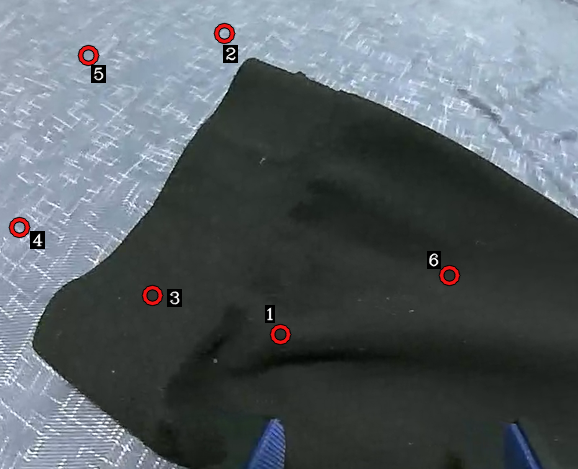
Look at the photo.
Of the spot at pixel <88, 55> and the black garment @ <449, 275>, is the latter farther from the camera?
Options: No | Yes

No

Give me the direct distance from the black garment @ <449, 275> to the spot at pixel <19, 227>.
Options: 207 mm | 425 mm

207 mm

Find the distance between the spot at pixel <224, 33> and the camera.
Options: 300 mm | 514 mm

300 mm

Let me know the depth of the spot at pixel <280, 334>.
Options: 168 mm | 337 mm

168 mm

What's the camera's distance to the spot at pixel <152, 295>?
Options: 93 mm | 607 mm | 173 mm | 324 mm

173 mm

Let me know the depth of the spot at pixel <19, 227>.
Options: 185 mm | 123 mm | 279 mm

185 mm

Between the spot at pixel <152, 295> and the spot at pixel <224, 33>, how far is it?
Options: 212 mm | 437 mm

212 mm

